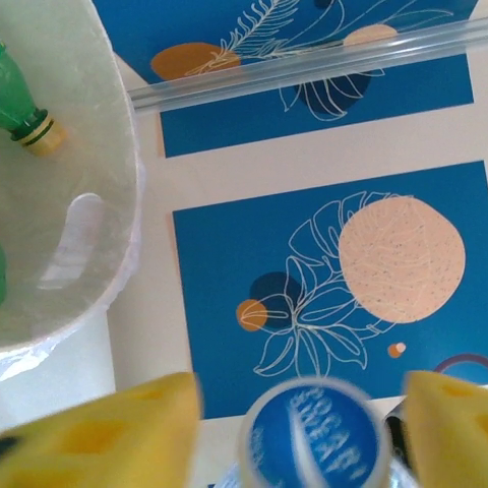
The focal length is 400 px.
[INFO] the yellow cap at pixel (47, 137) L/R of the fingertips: Left
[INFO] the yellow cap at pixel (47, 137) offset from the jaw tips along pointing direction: 22.2 cm
